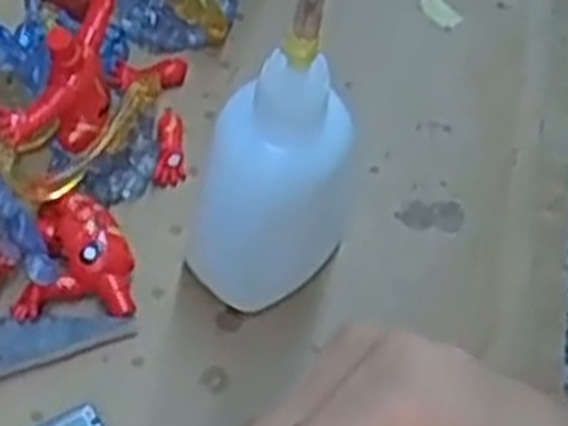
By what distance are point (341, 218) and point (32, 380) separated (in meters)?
0.09

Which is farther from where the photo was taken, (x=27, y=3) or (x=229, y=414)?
(x=27, y=3)

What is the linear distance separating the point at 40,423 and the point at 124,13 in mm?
137

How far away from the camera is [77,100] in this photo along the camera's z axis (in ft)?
0.95

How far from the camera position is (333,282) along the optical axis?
307 mm

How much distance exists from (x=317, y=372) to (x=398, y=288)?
83 millimetres

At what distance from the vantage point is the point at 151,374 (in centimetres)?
28.7

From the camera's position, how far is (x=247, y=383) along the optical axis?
289 millimetres

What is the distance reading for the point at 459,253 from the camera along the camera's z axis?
0.32 metres

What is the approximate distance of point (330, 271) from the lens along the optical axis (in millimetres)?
309

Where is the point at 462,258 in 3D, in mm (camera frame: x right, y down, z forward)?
(47, 12, 315)

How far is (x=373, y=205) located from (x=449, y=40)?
2.76 inches

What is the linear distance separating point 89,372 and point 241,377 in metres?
0.04

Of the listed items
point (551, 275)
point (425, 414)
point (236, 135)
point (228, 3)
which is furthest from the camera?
point (228, 3)

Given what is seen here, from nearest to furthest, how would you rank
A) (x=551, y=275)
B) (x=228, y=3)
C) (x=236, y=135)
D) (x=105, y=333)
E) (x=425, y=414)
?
(x=425, y=414) → (x=236, y=135) → (x=105, y=333) → (x=551, y=275) → (x=228, y=3)

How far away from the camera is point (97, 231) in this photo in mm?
293

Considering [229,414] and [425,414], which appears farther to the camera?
[229,414]

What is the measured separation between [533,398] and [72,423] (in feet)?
0.35

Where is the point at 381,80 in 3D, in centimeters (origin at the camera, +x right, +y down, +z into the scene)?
(2.9, -3.9, 34.4)

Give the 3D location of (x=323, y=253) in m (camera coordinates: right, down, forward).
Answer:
(0.010, 0.011, 0.309)

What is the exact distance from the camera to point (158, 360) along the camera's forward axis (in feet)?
0.95

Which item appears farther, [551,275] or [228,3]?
[228,3]

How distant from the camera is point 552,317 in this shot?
0.31 m
